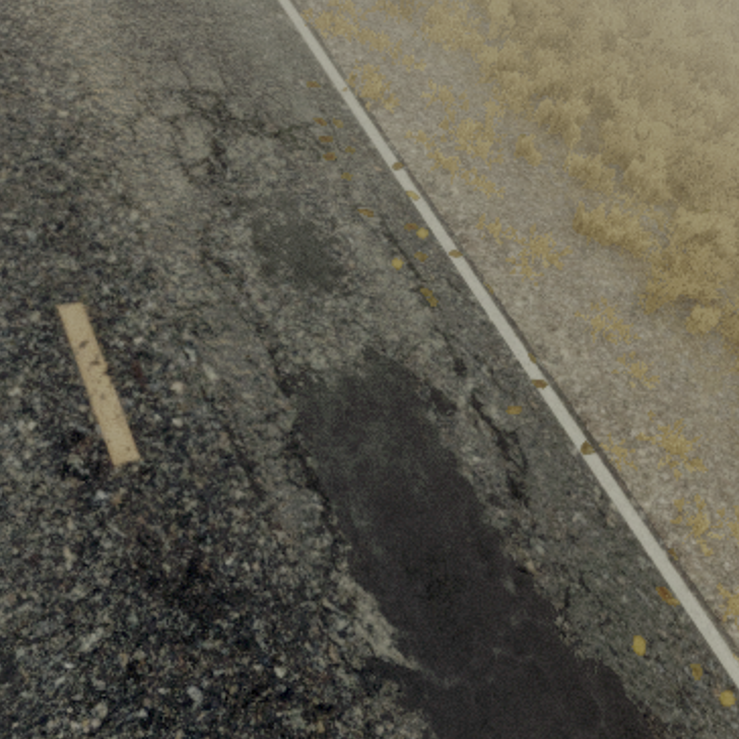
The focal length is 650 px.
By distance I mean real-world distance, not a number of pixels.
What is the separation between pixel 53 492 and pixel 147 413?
0.83 meters

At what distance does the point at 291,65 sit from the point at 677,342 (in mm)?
5608

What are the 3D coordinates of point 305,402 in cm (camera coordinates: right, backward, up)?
(-49, -535, -30)

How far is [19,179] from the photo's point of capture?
6190mm

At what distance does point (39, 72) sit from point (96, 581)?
17.5 ft

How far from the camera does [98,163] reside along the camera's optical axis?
652 cm

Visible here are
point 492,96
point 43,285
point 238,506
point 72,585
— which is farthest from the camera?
point 492,96

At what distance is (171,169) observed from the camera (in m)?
6.69

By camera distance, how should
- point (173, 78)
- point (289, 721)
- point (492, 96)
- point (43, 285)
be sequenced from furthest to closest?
point (492, 96) > point (173, 78) > point (43, 285) > point (289, 721)

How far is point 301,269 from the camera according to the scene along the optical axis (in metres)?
6.27

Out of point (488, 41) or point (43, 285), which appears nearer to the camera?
point (43, 285)

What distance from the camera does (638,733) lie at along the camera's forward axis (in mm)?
4216

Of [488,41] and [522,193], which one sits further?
[488,41]

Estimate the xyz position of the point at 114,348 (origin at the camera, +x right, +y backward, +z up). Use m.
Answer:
(-1.93, -5.32, 0.13)

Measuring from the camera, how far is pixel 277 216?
664 centimetres

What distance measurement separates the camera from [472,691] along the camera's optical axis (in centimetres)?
418

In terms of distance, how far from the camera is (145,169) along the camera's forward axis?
6.61 metres

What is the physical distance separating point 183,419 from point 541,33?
29.2ft

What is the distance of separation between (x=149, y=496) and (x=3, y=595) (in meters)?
1.01

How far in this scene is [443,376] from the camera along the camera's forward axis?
5863 millimetres

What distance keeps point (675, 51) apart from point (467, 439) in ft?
31.2

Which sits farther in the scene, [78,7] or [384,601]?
[78,7]

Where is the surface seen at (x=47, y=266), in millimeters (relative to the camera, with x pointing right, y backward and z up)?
(-2548, -5676, 780)
